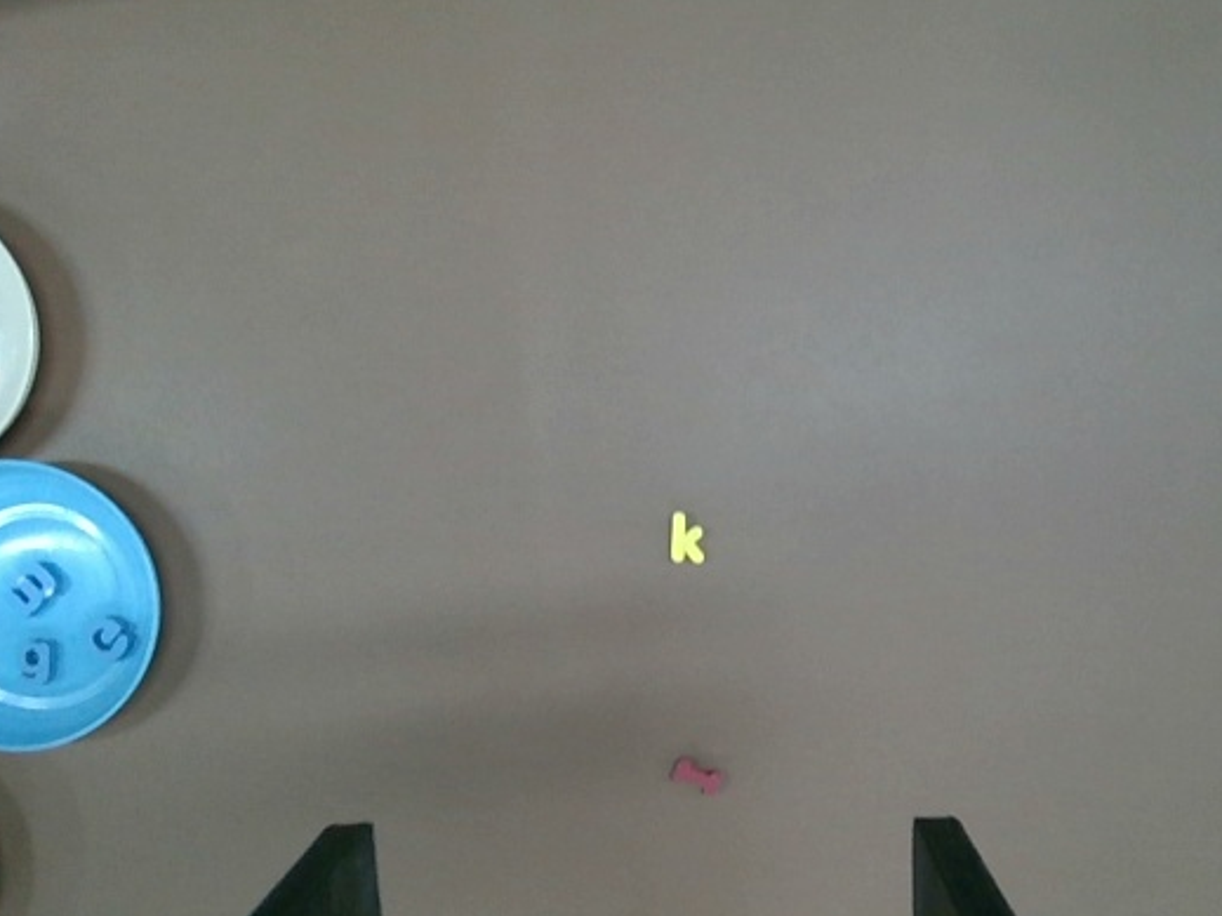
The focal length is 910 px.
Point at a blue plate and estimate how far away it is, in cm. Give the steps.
Location: (109, 554)
Edge pixels: (54, 465), (54, 747)
Apparent span = 747 - 465 = 282 px
Real span ≈ 19.2 cm
Depth = focal length · real span / apparent span = 910 · 19.2 / 282 = 62.0 cm
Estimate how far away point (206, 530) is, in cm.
63.1
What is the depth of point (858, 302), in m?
0.614
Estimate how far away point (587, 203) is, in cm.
61.5
